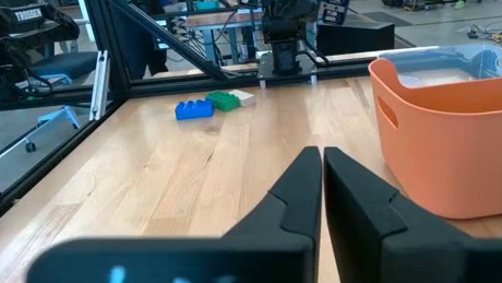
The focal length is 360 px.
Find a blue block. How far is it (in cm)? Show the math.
Pixel: (198, 108)
Endpoints: (176, 111), (212, 107)
Apparent size = √((212 - 176)² + (111 - 107)²) = 36 px
Physical size ≈ 6.3 cm
Distance = focal length × physical size / apparent size = 360 × 6.3 / 36 = 63.0 cm
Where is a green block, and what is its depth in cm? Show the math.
Pixel: (225, 101)
Endpoints: (210, 101), (239, 101)
Apparent size = 239 - 210 = 29 px
Physical size ≈ 5.5 cm
Distance = focal length × physical size / apparent size = 360 × 5.5 / 29 = 68.3 cm
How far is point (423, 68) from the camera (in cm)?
74.6
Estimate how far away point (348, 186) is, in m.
0.080
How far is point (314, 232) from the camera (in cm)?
6.2
